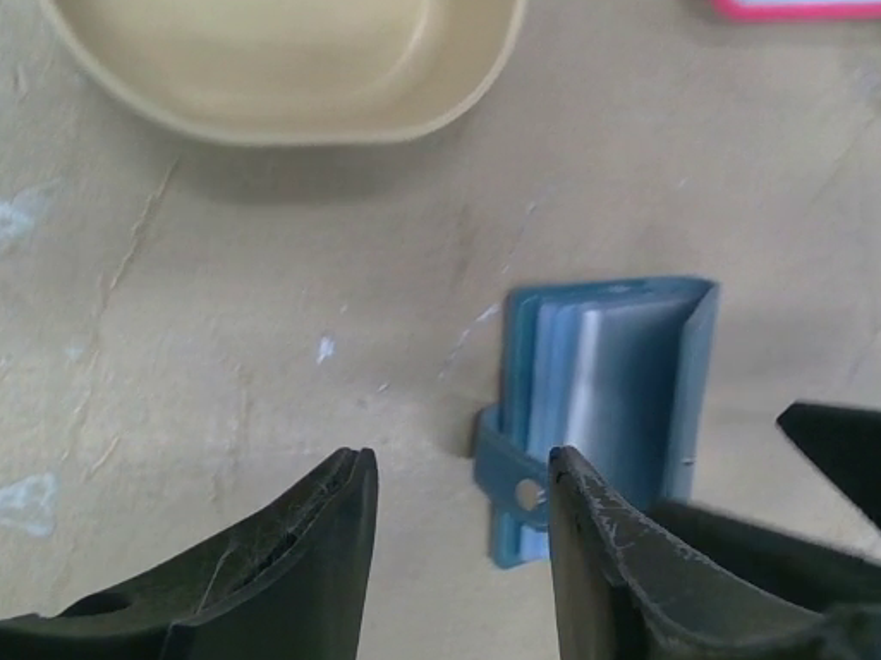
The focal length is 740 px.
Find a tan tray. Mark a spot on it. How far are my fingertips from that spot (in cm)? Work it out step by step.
Where the fingertips would meet: pixel (460, 464), depth: about 14.8 cm
Tan tray: pixel (282, 31), depth: about 18.6 cm
Forward = object depth - fingertip depth = 18.6 - 14.8 = 3.8 cm
Right of the fingertips: about -4.7 cm
Down from the fingertips: about -10.3 cm
Distance = sqrt(forward^2 + right^2 + down^2) = sqrt(3.8^2 + (-4.7)^2 + (-10.3)^2) = 11.9 cm
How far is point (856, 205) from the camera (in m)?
0.318
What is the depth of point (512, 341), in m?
0.243
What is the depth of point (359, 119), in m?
0.199
